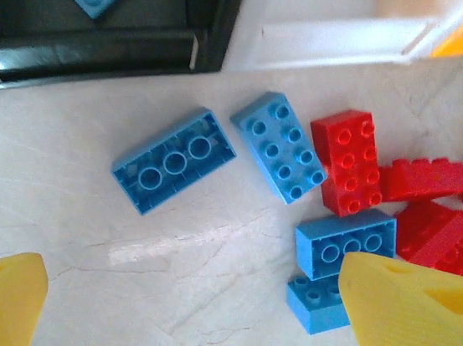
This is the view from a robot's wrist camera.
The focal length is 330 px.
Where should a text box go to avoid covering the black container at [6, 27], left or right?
right
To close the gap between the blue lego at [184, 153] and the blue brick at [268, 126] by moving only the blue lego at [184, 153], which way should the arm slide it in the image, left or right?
right
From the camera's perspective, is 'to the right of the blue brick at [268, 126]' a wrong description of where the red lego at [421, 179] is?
no
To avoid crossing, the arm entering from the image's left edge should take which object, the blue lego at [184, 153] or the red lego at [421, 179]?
the blue lego
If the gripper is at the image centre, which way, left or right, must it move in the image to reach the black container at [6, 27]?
left
